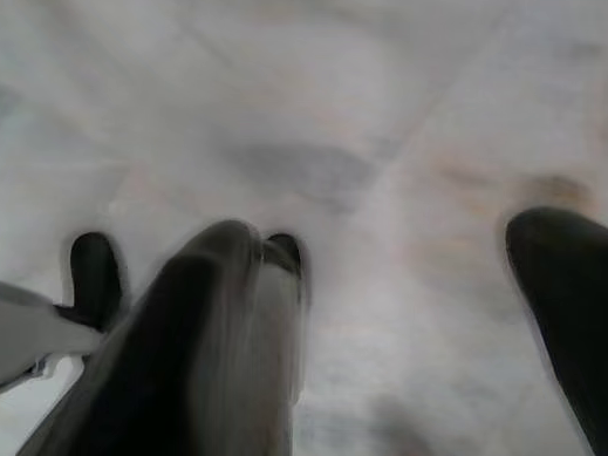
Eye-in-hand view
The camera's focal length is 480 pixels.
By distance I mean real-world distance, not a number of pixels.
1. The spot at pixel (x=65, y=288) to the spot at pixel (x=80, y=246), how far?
16.5 centimetres
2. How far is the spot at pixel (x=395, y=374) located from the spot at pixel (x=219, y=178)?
34.4 centimetres
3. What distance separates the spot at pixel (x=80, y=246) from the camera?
52.1 centimetres
